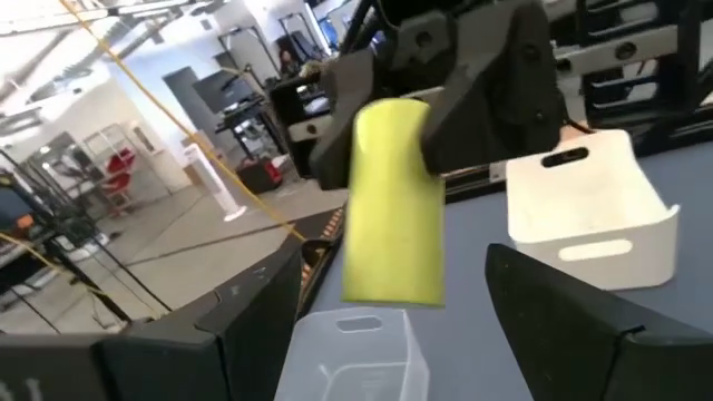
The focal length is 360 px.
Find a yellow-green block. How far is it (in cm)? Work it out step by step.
Pixel: (394, 209)
Opposite edges: (393, 99), (393, 302)
Span in the image = 302 - 99 = 203 px
Actual span ≈ 5.7 cm
Depth = focal length · actual span / span in the image = 360 · 5.7 / 203 = 10.1 cm
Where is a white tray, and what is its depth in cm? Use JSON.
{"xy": [577, 204], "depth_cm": 45.9}
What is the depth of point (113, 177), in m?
4.453
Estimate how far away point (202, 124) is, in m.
4.587
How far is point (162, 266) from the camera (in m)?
3.670
